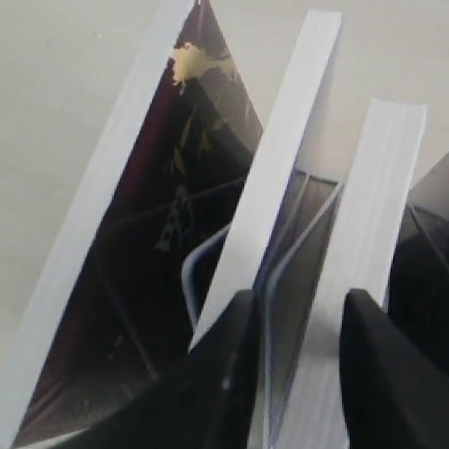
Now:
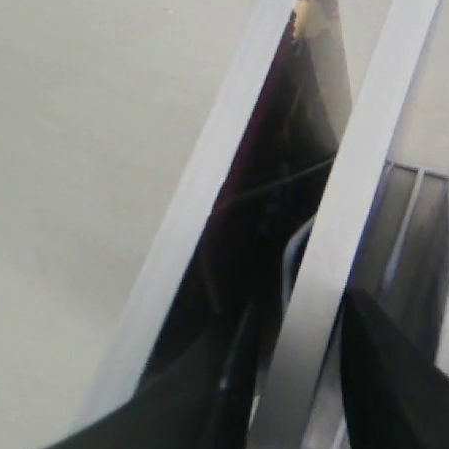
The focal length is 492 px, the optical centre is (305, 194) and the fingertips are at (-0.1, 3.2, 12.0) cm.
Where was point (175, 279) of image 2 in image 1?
[70, 285]
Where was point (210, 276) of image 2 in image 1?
[111, 287]
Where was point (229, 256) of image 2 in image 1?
[127, 269]
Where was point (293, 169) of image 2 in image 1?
[191, 191]
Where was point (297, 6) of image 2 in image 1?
[175, 54]
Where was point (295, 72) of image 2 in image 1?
[181, 108]
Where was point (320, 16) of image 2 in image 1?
[205, 58]
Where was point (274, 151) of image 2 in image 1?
[167, 176]
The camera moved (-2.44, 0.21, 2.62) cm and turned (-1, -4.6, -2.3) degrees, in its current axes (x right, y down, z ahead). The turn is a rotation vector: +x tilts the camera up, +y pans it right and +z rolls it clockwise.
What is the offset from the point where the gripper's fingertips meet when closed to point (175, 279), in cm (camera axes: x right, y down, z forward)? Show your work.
Match in image 1: (70, 285)
Lens distortion: small
Corrected for the turn = (70, 285) rotated by (1, 4.6, 2.3) degrees = (114, 265)
Shift in x = 114 - 175 = -61 px
Pixels from centre = 114 - 305 = -191 px
Depth = (focal length * move right - pixels from centre * move ahead) / shift = (492 * (-2.44) - (-191) * 2.62) / (-61) = (-1200.48 - (-500.42)) / (-61) = -700.06 / (-61) = 11.5 cm
Right of the camera = (x - centre x) * depth / focal length = (175 - 305) * 11.5 / 492 = -3.0 cm
Down from the camera = (y - centre y) * depth / focal length = (279 - 194) * 11.5 / 492 = 2.0 cm
Offset = (right, down, depth) - fingertips = (-3.0, 2.0, 11.5) - (-0.1, 3.2, 12.0) = (-2.9, -1.2, -0.5) cm
Would closing now pinch that exact spot? maybe
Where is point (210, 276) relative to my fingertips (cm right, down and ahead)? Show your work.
Match in image 1: (111, 287)
Lens distortion: small
Corrected for the turn = (111, 287) rotated by (1, 4.6, 2.3) degrees = (153, 269)
Shift in x = 153 - 210 = -57 px
Pixels from centre = 153 - 305 = -152 px
Depth = (focal length * move right - pixels from centre * move ahead) / shift = (492 * (-2.44) - (-152) * 2.62) / (-57) = (-1200.48 - (-398.24)) / (-57) = -802.24 / (-57) = 14.1 cm
Right of the camera = (x - centre x) * depth / focal length = (210 - 305) * 14.1 / 492 = -2.7 cm
Down from the camera = (y - centre y) * depth / focal length = (276 - 194) * 14.1 / 492 = 2.4 cm
Offset = (right, down, depth) - fingertips = (-2.7, 2.4, 14.1) - (-0.1, 3.2, 12.0) = (-2.6, -0.8, 2.1) cm
Would closing now pinch that exact spot? no
